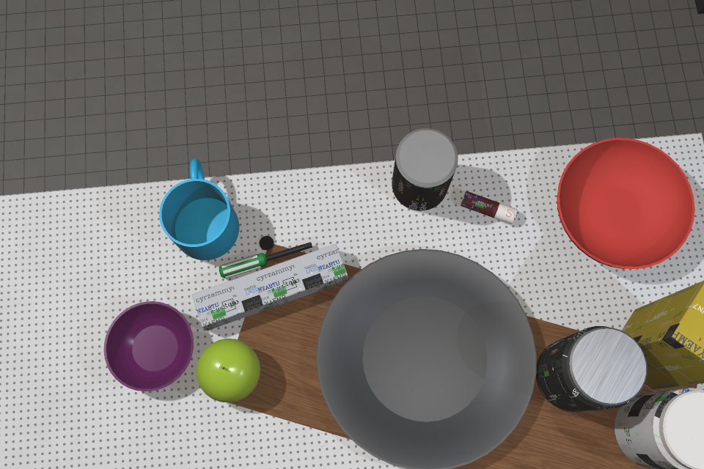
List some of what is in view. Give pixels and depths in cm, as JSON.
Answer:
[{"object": "bowl", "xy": [148, 346], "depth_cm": 96.0}, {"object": "can", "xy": [424, 168], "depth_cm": 90.4}]

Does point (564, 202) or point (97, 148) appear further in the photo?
point (97, 148)

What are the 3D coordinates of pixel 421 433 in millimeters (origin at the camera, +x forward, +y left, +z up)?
(929, -84, -241)

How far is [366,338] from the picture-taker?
961 millimetres

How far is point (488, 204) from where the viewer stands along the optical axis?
98.6 centimetres

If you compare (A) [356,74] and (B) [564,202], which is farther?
(A) [356,74]

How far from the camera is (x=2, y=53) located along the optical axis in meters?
1.966

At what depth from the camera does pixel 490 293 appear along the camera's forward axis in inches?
37.82

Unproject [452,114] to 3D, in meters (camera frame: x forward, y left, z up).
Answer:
(1.920, -0.252, 0.299)

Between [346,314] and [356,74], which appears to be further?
[356,74]

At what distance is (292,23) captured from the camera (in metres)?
1.984

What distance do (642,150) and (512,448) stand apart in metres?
0.412

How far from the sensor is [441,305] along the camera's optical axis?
38.21 inches

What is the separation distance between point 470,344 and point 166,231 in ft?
1.306

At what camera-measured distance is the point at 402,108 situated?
75.76 inches

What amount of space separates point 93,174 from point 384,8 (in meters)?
0.849

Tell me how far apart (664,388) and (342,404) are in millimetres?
383

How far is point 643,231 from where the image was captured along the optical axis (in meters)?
0.993
